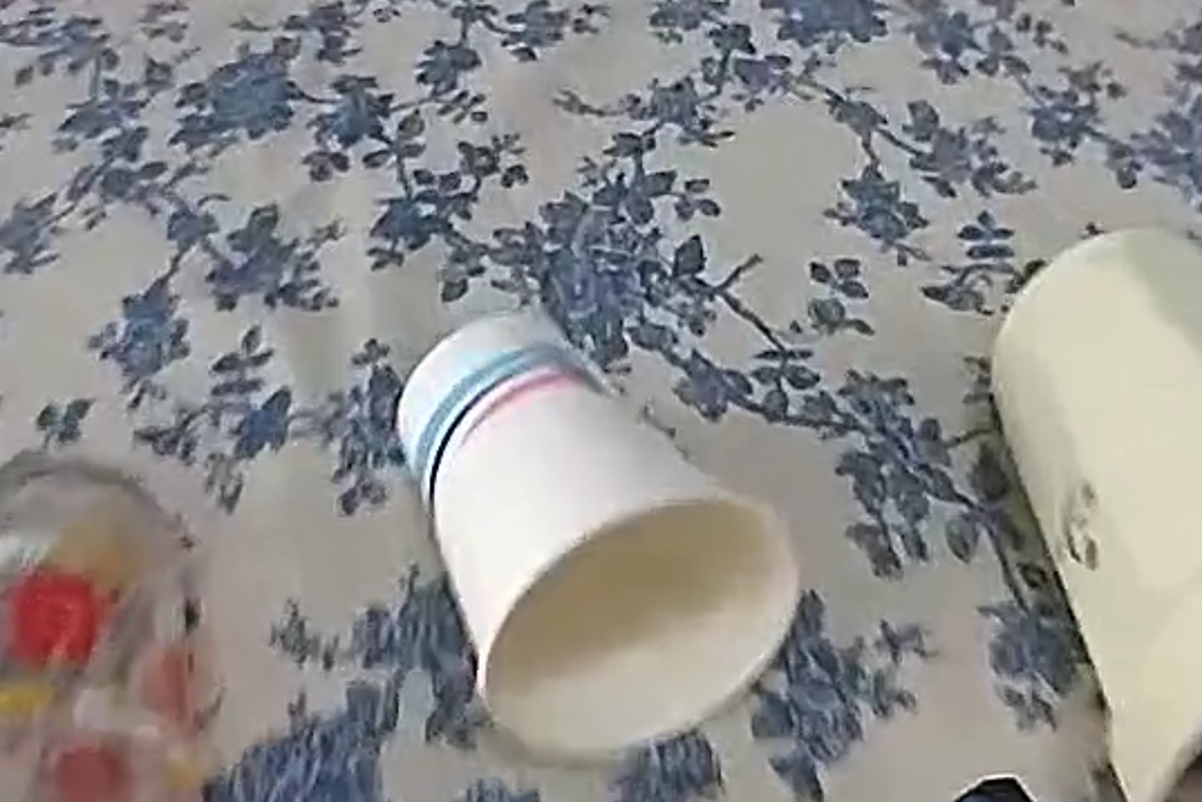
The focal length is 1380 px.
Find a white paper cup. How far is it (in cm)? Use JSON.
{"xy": [627, 599], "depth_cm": 29.7}
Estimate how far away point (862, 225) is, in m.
0.413
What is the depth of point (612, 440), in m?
0.273
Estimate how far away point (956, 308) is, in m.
0.382
